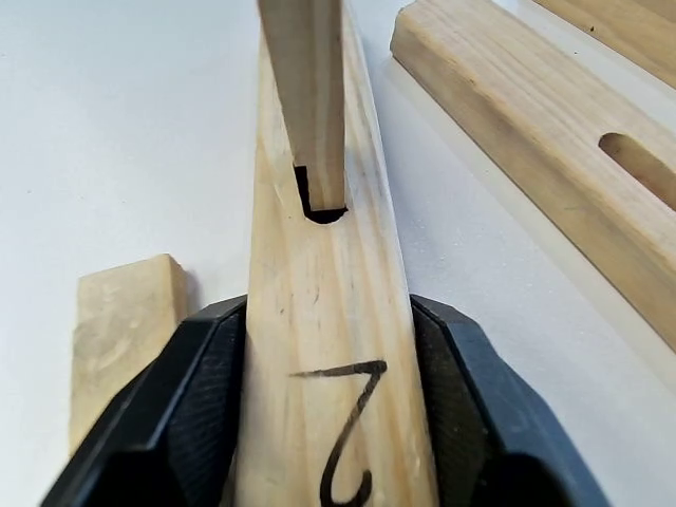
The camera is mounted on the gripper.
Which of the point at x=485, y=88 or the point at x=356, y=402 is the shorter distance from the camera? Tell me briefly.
The point at x=356, y=402, it seems.

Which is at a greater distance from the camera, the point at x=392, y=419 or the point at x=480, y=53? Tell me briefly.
It's the point at x=480, y=53.

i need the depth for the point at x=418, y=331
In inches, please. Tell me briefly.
Estimated at 3.4 inches.

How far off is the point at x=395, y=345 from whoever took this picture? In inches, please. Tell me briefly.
About 3.1 inches.

